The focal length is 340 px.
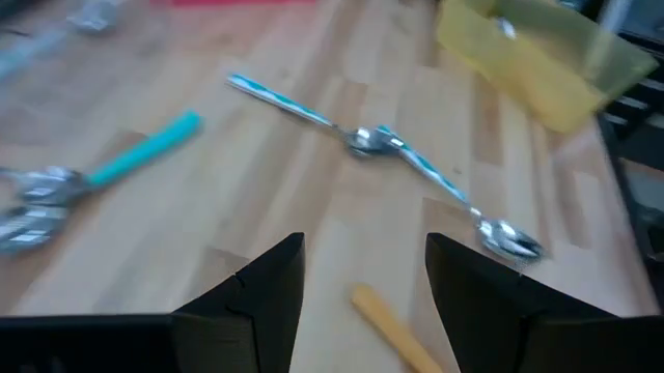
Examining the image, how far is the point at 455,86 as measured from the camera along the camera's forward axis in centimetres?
45.3

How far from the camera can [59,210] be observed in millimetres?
247

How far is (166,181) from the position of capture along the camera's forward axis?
0.292 m

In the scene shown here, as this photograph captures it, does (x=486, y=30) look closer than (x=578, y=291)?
No

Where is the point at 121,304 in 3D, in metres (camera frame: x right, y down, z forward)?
(-0.149, 0.080, 0.232)

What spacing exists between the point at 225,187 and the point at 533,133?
37.9 cm

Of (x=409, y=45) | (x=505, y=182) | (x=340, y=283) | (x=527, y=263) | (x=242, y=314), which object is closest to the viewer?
(x=242, y=314)

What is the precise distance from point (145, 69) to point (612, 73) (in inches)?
24.66

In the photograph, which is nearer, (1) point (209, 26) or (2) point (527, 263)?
(2) point (527, 263)

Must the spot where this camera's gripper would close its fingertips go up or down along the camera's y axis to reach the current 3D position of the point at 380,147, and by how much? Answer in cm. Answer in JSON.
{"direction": "up", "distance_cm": 6.2}

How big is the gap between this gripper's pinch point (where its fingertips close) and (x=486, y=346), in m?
0.046

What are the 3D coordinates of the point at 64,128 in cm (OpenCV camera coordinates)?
(-24.7, -5.5, 30.3)

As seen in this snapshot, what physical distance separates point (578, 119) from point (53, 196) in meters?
0.546

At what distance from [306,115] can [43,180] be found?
0.770ft

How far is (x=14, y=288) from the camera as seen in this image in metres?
0.225

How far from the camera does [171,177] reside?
29.5 centimetres

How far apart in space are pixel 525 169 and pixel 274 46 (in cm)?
34.1

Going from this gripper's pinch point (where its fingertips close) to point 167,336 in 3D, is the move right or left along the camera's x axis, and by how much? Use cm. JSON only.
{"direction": "left", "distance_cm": 2.8}

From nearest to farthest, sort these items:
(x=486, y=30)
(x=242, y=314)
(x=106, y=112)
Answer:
(x=242, y=314) < (x=106, y=112) < (x=486, y=30)

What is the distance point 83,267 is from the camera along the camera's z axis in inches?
9.45

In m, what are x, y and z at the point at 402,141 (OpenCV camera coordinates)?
(0.071, -0.052, 0.361)

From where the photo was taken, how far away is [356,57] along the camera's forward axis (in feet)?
1.474

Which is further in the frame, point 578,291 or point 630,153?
point 630,153

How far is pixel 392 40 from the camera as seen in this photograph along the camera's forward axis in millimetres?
489

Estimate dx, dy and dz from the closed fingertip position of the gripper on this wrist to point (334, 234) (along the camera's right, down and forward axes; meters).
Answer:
(-0.011, 0.020, 0.183)

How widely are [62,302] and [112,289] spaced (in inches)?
1.16

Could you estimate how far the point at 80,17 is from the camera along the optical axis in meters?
0.376
